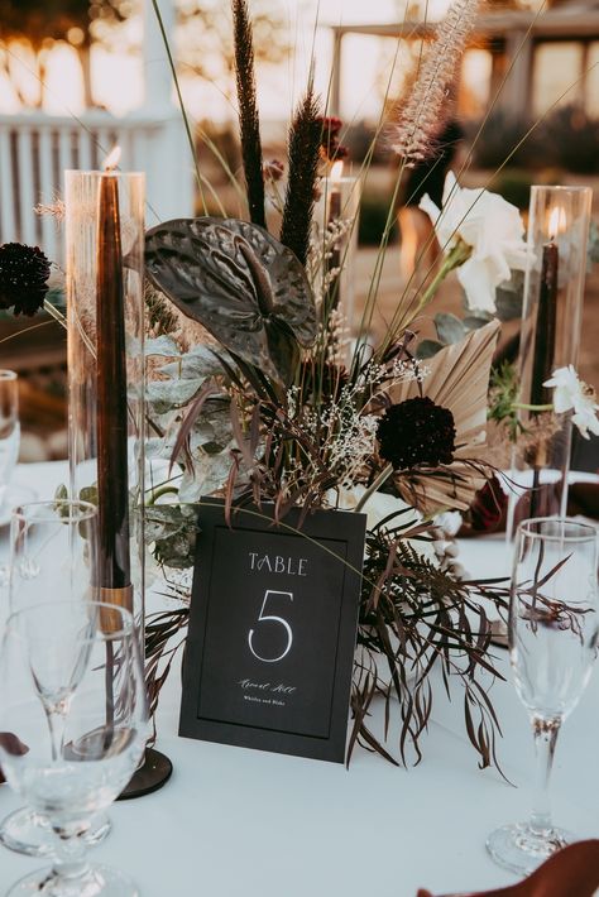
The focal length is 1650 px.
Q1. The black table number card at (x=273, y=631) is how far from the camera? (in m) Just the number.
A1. 1.236

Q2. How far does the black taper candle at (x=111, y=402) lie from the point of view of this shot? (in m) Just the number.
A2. 1.112

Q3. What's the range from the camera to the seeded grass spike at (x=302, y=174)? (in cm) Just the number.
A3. 114.7

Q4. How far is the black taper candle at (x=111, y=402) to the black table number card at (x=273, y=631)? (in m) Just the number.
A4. 0.234

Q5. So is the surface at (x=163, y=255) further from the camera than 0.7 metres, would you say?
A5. yes

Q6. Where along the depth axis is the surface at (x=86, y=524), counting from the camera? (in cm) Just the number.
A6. 110.8

